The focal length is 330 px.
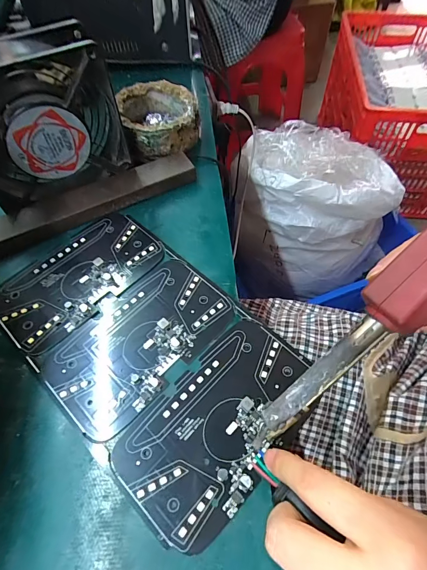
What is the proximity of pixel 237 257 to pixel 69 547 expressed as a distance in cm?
71.5

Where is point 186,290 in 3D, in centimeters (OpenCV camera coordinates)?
(-2.1, 0.4, 26.1)

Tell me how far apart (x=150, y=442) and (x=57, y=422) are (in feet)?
0.20

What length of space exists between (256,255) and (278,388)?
63.9cm

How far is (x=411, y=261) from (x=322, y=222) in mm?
571

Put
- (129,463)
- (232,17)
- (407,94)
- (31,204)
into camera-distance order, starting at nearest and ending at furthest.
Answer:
(129,463)
(31,204)
(232,17)
(407,94)

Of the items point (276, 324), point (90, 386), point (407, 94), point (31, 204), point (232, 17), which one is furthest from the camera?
point (407, 94)

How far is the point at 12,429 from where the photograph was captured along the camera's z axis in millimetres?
212

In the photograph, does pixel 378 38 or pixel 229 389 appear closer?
pixel 229 389

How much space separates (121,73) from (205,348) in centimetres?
37.1

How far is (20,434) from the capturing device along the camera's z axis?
211 mm

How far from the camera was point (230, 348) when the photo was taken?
0.772 feet

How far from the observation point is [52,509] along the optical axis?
192mm

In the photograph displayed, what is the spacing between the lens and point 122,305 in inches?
10.09

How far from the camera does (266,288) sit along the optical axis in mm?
897

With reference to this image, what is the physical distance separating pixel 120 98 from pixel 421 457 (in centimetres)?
40.5

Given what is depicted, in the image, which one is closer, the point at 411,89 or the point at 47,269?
the point at 47,269

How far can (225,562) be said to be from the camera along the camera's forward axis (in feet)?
0.58

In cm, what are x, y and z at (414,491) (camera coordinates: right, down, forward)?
(14.1, 14.4, 23.4)

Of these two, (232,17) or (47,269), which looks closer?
(47,269)

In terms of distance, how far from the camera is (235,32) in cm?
95.9

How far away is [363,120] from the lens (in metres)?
1.00

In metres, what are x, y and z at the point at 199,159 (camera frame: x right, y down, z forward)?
(-0.014, -0.126, 0.337)
